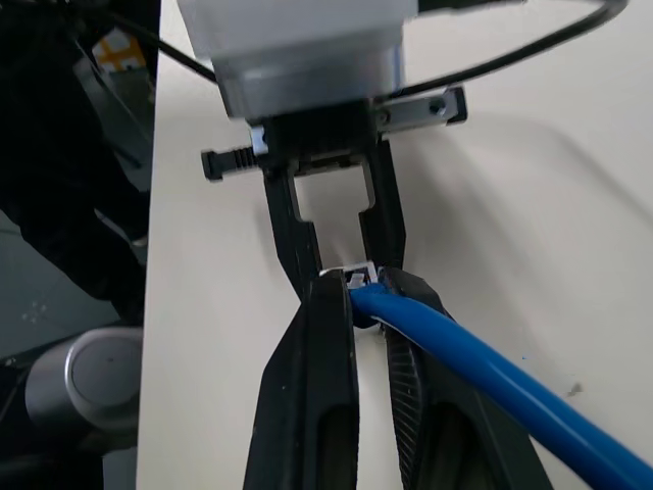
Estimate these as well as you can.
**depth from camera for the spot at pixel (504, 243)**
177 millimetres

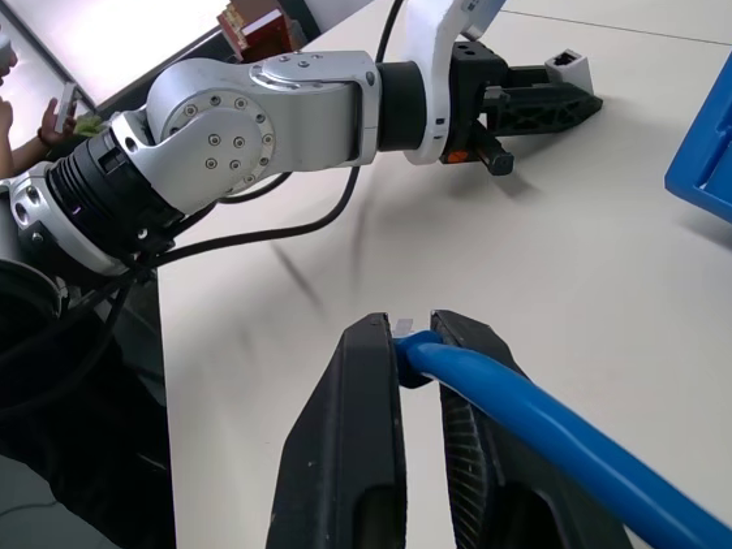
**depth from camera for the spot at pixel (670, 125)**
289 millimetres

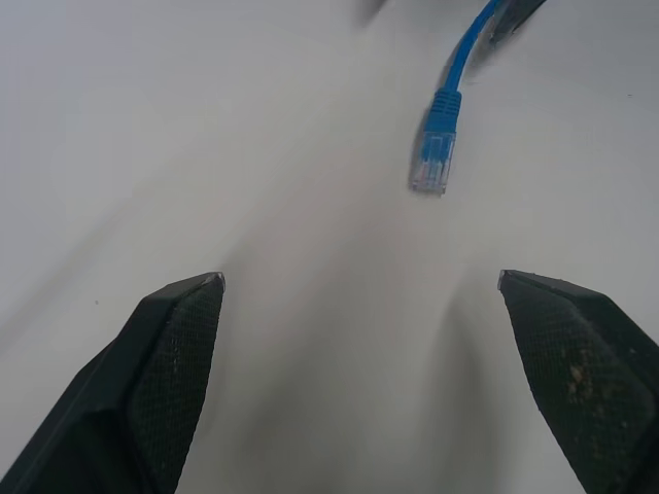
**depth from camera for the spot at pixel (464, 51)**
164 millimetres

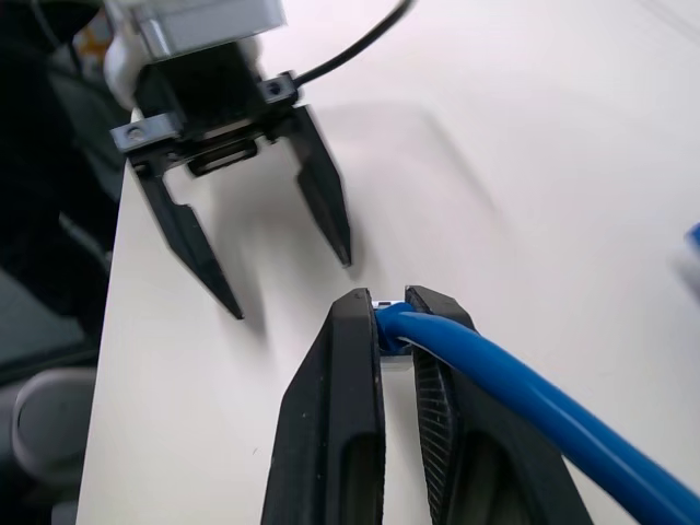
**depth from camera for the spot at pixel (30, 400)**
312 millimetres

